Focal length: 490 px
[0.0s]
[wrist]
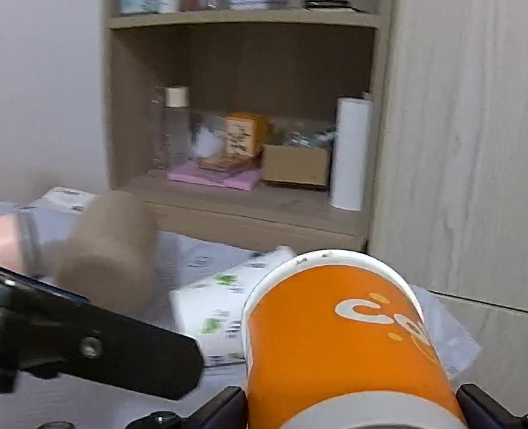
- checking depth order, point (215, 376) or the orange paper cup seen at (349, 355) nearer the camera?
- The orange paper cup seen at (349, 355)
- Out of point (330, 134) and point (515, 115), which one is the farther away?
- Point (330, 134)
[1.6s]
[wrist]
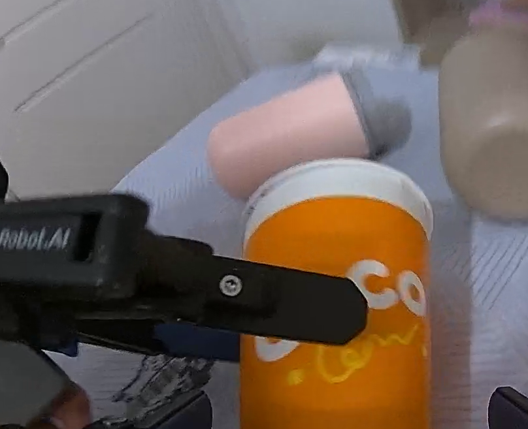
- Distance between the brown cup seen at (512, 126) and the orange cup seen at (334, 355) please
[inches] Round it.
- 5 inches
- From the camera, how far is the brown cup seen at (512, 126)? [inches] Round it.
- 8 inches
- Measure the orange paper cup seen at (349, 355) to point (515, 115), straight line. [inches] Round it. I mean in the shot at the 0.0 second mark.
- 20 inches
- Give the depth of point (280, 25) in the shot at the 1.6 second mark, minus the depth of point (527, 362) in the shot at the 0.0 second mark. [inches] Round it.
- 32 inches
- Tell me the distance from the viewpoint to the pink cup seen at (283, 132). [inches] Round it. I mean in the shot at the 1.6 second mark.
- 12 inches
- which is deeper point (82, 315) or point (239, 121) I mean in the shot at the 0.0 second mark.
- Point (239, 121)
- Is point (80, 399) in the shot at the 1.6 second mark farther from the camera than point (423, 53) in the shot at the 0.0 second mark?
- Nope
